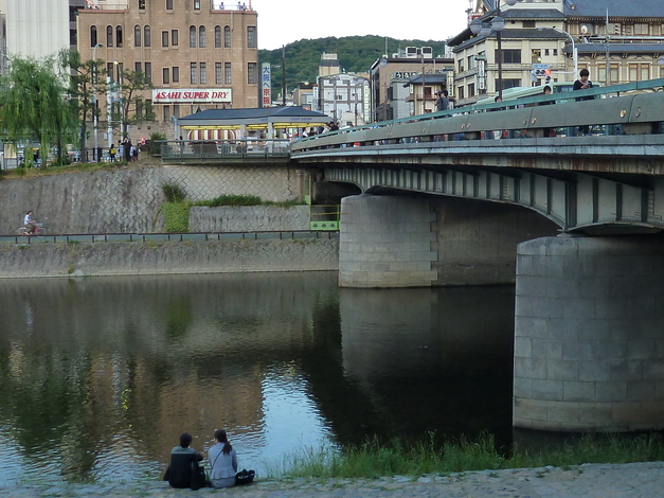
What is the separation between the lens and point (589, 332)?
67.4 ft

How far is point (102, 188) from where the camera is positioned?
207 ft

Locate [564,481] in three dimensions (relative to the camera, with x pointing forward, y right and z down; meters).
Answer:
(15.64, 4.05, 4.03)

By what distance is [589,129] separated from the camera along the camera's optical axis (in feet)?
63.5

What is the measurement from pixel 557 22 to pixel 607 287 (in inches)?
2173

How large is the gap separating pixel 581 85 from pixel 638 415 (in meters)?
8.68

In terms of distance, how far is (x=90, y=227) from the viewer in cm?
6219

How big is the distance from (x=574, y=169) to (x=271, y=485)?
8888 mm

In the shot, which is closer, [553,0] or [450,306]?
[450,306]

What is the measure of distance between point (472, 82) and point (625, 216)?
59372 millimetres

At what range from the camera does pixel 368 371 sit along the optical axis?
29763mm

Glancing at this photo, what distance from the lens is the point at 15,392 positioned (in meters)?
28.7

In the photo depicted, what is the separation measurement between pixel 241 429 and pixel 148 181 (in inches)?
1655

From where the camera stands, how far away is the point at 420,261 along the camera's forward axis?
47.3 metres

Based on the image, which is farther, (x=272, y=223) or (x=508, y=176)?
(x=272, y=223)

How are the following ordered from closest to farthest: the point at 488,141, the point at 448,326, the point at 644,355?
the point at 644,355 < the point at 488,141 < the point at 448,326

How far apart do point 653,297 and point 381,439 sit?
23.9 feet

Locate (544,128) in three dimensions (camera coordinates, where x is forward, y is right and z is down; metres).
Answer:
(20.82, 5.01, -2.83)

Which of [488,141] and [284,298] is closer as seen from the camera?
[488,141]

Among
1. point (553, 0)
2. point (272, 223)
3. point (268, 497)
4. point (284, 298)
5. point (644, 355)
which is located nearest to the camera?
point (268, 497)

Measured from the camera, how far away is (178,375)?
30424 mm

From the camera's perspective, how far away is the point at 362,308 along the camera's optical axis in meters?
42.1

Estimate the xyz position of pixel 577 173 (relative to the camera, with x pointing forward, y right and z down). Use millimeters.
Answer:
(21609, 6009, -1845)
